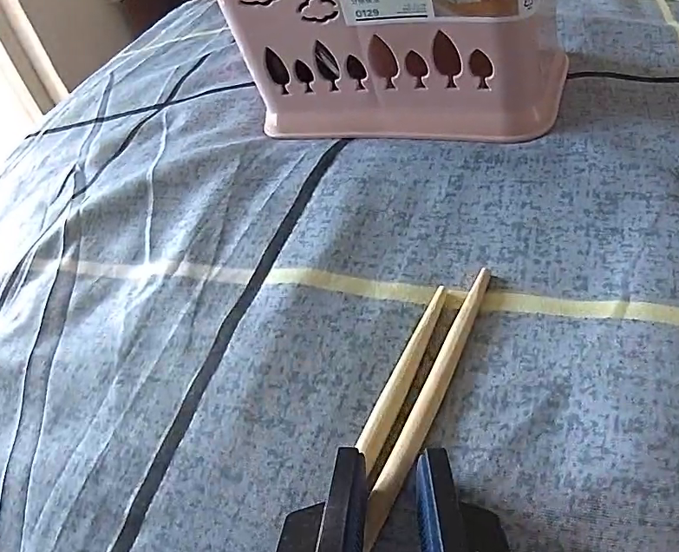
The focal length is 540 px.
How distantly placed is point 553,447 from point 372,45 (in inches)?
6.67

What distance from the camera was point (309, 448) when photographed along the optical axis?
13.6cm

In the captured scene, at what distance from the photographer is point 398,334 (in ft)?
0.503

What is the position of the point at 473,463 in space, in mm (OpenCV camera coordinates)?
(31, 44, 118)

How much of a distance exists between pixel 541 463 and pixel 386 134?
16.4 centimetres

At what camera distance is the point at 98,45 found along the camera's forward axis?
1.281m

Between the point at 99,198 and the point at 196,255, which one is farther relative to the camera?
the point at 99,198

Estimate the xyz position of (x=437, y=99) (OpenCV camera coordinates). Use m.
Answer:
(0.040, -0.075, 0.214)

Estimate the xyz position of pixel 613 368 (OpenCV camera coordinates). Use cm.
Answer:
(7.0, 2.3, 12.3)

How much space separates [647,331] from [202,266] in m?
0.156

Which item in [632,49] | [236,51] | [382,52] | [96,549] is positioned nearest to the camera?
[96,549]

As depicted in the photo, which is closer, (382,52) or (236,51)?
(382,52)

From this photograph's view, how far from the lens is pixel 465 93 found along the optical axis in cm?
20.6

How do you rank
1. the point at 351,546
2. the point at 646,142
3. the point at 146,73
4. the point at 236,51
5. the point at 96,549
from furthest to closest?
the point at 146,73, the point at 236,51, the point at 646,142, the point at 96,549, the point at 351,546

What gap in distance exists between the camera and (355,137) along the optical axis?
0.244 m

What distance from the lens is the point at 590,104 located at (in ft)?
0.685

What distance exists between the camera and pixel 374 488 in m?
0.119

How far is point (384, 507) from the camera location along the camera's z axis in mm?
117

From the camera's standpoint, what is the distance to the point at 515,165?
19.1 centimetres

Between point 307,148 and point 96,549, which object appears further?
point 307,148

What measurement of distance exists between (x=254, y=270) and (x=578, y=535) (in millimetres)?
139

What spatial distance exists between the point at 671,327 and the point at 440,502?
3.30 inches

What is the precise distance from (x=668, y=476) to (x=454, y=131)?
6.34 inches
